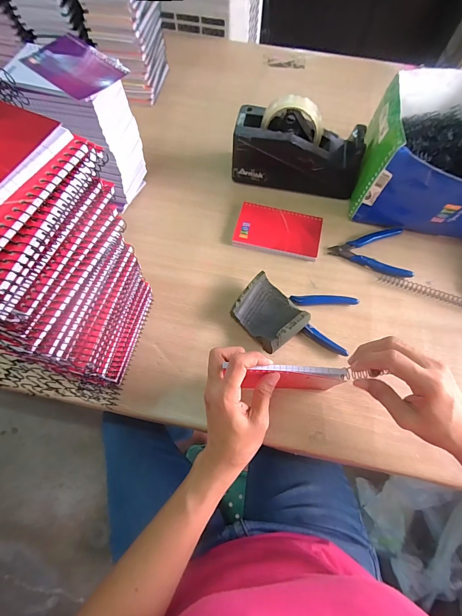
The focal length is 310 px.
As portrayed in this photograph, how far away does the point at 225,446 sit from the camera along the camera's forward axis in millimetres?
310

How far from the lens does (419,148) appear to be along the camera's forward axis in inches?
18.82

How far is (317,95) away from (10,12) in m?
0.58

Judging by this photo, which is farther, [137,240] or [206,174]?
[206,174]

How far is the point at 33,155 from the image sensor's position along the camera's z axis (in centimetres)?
18.8

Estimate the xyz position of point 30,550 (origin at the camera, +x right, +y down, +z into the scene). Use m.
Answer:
(-0.680, 0.825, 1.062)

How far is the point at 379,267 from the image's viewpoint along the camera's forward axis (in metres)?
0.47

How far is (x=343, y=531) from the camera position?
0.45 metres

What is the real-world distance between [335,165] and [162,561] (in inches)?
22.16

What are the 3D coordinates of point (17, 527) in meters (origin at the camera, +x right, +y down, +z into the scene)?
(-0.742, 0.760, 1.086)

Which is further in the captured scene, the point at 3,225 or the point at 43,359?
the point at 43,359

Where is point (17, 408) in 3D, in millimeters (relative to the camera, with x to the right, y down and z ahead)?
(-852, 402, 1250)

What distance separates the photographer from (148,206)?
0.53 meters

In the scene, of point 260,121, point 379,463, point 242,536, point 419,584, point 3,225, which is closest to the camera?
point 3,225

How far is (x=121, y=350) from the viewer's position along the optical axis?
382mm

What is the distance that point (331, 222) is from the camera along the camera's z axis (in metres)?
0.51

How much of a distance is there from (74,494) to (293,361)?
116.1 cm

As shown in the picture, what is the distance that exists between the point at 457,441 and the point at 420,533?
1037 millimetres

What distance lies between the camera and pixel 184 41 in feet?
2.43

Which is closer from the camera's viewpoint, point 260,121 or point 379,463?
point 379,463

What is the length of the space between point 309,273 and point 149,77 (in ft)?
1.65

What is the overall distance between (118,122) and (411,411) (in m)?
0.50

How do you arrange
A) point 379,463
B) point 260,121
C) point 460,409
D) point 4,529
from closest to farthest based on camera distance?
point 460,409
point 379,463
point 260,121
point 4,529
